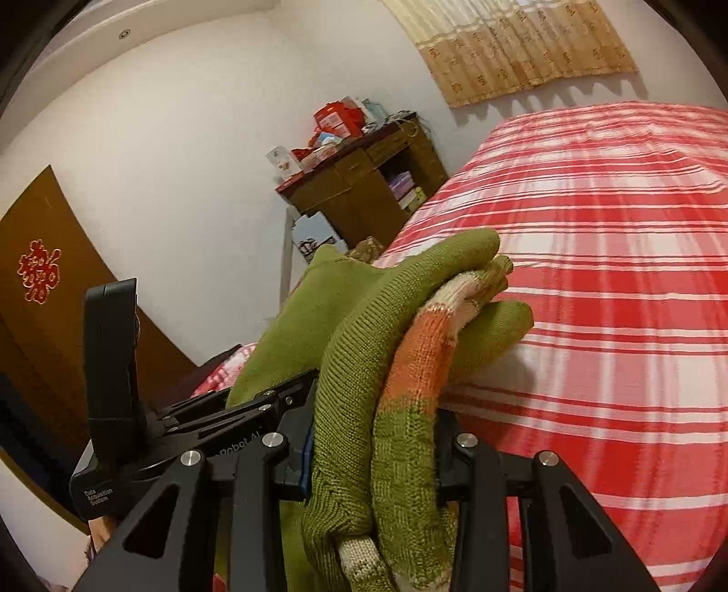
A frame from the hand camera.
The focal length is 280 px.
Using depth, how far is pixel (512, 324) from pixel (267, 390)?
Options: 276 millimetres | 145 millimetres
145 millimetres
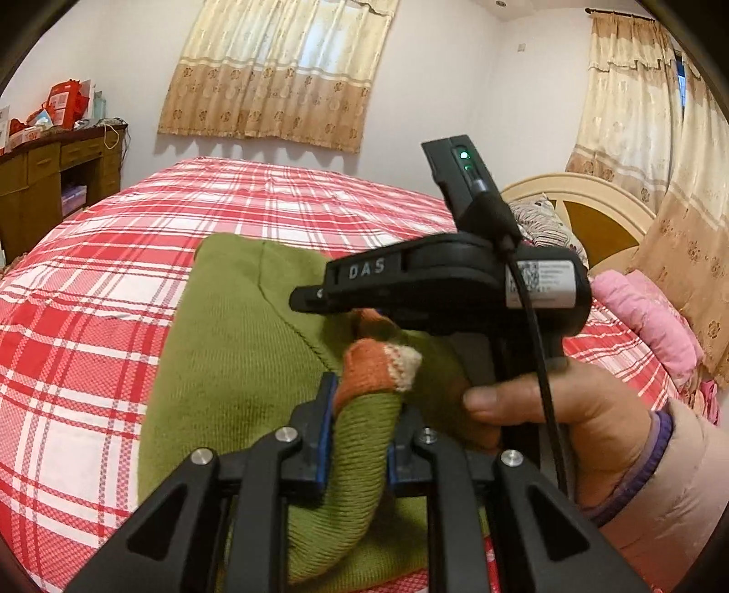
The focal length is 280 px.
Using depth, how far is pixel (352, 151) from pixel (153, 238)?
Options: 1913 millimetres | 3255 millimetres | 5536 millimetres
1913 millimetres
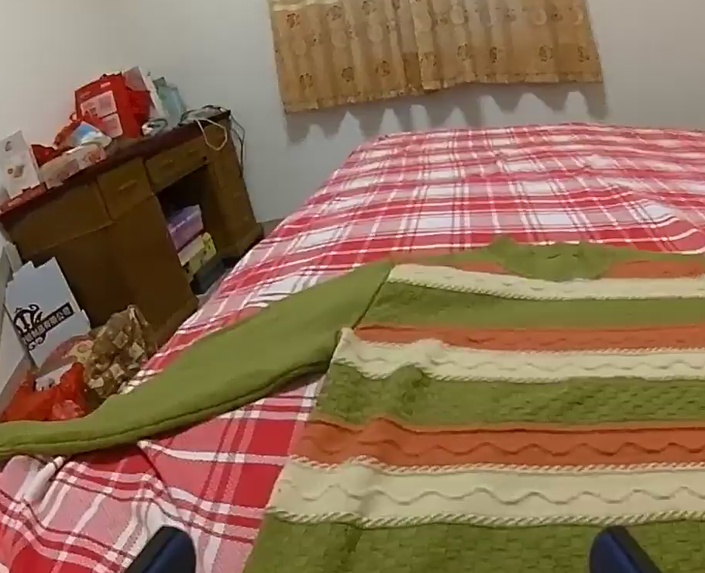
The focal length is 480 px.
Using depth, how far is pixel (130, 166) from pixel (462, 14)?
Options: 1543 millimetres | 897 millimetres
1543 millimetres
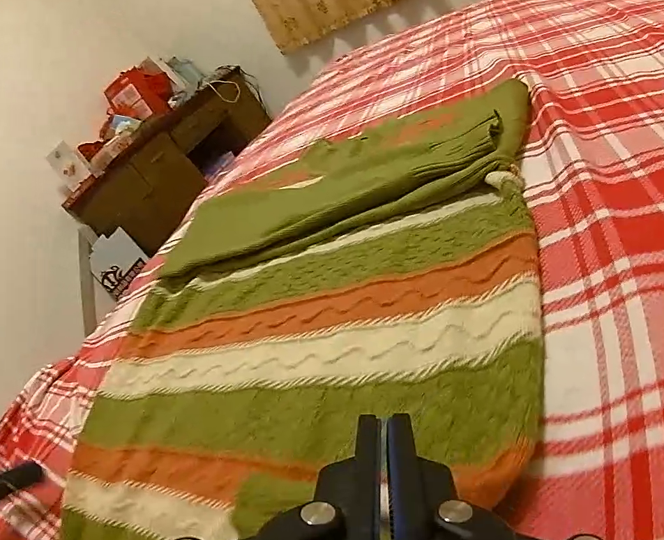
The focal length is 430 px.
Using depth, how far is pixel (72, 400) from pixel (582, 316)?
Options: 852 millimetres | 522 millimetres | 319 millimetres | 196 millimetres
522 millimetres
